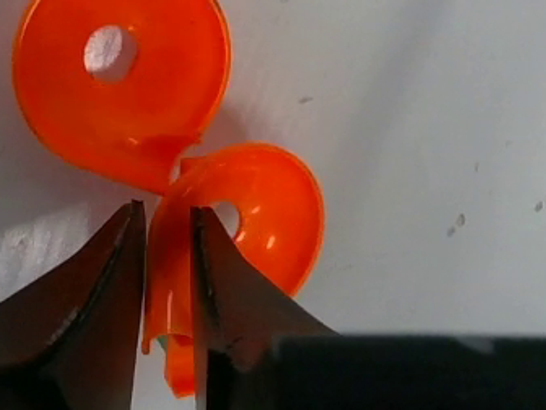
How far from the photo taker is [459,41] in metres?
0.197

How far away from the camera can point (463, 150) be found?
21.8 centimetres

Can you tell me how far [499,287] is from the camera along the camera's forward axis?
25.8 centimetres

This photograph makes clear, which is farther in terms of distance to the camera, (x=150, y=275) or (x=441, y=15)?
(x=441, y=15)

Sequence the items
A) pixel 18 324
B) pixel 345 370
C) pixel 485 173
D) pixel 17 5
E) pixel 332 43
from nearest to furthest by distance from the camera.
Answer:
pixel 345 370 → pixel 18 324 → pixel 17 5 → pixel 332 43 → pixel 485 173

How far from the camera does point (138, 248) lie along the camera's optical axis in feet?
0.435

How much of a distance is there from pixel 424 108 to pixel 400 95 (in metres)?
0.011

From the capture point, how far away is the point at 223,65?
14.1 centimetres

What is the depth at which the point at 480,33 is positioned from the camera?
20.0 cm

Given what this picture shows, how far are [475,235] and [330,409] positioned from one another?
216 millimetres

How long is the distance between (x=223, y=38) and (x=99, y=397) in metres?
0.083

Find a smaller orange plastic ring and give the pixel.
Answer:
[262, 213]

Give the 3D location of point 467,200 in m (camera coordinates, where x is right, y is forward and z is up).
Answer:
(0.066, 0.228, 0.002)

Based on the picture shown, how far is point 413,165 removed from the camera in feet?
0.684

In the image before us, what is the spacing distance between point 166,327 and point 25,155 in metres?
0.053

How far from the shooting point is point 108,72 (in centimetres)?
13.7

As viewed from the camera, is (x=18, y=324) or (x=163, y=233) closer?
(x=18, y=324)

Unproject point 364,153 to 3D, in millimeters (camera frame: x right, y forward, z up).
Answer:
(27, 196, 16)
